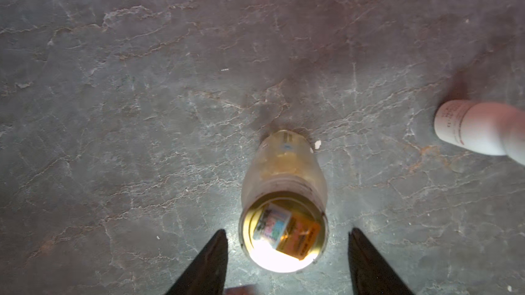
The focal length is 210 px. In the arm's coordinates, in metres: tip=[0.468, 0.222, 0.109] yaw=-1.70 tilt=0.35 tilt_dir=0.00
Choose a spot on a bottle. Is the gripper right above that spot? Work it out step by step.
Bottle: at (284, 223)
Going straight down, the gripper lands at: (288, 171)
Gap right in the picture ≈ 0.000 m
Gap up in the picture ≈ 0.012 m (measured parallel to the ground, though from here the point appears below the landing spot)
Picture right, in the arm's axes = (cos(yaw), sin(yaw)) = (cos(-1.70), sin(-1.70)) = (-0.129, -0.992)
Picture up, in the arm's axes = (-sin(yaw), cos(yaw)) = (0.992, -0.129)
Move = gap right * picture right + gap up * picture up = 0.000 * (-0.129, -0.992) + 0.012 * (0.992, -0.129) = (0.012, -0.002) m
Goal = tip + move = (0.468, 0.222) + (0.012, -0.002) = (0.480, 0.220) m
Length of the move = sqrt(0.012^2 + (-0.002)^2) = 0.012 m
Lined up (within 0.02 m)? 0.012 < 0.02, so yes
